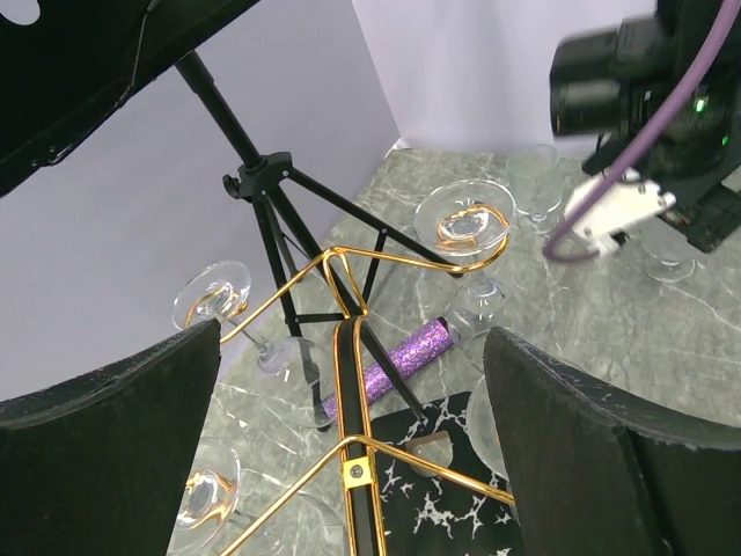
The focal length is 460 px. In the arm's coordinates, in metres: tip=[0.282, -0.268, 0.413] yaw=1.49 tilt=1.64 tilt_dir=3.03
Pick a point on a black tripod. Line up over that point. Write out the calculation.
Black tripod: pixel (263, 173)
Spot straight below the gripper: (442, 470)
Error right in the image ≈ -0.145 m
Error up in the image ≈ 0.303 m
Image right, in the arm's axes = (cos(yaw), sin(yaw)) = (cos(1.49), sin(1.49)) = (0.081, 0.997)
Image up, in the arm's axes = (-sin(yaw), cos(yaw)) = (-0.997, 0.081)
Move = error right × image right + error up × image up = -0.145 × (0.081, 0.997) + 0.303 × (-0.997, 0.081) = (-0.314, -0.120) m
Goal = tip + move = (0.282, -0.268) + (-0.314, -0.120) = (-0.032, -0.388) m
Length of the move = √((-0.314)² + (-0.120)²) = 0.336 m
Lined up before moving (within 0.02 m)? 0.336 ≥ 0.02, so no
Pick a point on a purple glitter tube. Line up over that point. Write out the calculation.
Purple glitter tube: pixel (431, 341)
Spot straight below the gripper: (442, 470)
Error right in the image ≈ -0.046 m
Error up in the image ≈ 0.249 m
Image right, in the arm's axes = (cos(yaw), sin(yaw)) = (cos(1.49), sin(1.49)) = (0.081, 0.997)
Image up, in the arm's axes = (-sin(yaw), cos(yaw)) = (-0.997, 0.081)
Move = error right × image right + error up × image up = -0.046 × (0.081, 0.997) + 0.249 × (-0.997, 0.081) = (-0.252, -0.026) m
Goal = tip + move = (0.282, -0.268) + (-0.252, -0.026) = (0.030, -0.294) m
Length of the move = √((-0.252)² + (-0.026)²) = 0.253 m
Lined up before moving (within 0.02 m)? 0.253 ≥ 0.02, so no
